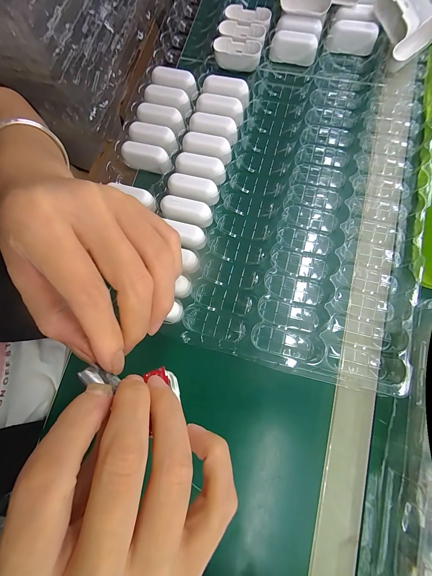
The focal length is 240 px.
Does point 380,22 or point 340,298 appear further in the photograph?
point 380,22

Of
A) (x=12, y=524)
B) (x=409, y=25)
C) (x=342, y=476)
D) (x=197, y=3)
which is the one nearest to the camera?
(x=12, y=524)

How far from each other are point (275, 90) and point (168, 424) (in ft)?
1.388

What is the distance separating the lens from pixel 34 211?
99 millimetres

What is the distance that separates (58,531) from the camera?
7.8 centimetres

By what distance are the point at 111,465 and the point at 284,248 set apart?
266mm

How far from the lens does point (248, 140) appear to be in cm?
32.8

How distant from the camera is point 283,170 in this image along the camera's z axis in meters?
0.304

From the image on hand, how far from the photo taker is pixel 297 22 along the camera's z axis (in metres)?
0.330

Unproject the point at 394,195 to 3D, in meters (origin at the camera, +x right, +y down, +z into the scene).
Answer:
(0.217, -0.112, 0.296)

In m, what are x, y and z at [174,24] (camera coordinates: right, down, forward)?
(-0.061, -0.391, 0.365)

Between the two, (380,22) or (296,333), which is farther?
(380,22)

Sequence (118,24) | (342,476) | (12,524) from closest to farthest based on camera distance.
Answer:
(12,524), (342,476), (118,24)

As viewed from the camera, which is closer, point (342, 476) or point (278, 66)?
point (342, 476)

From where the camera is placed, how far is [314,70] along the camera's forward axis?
32.9 centimetres

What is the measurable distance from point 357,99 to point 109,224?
38.7cm

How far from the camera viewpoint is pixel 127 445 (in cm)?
9.0

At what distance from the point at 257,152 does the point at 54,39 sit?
1.811 feet

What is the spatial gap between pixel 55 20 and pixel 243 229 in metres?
0.640

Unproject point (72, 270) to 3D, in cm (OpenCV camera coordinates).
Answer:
(-6.3, -0.8, 10.7)

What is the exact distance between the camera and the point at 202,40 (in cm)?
36.4

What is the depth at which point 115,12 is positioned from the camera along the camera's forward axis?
0.669 m

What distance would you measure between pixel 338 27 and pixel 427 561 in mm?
605
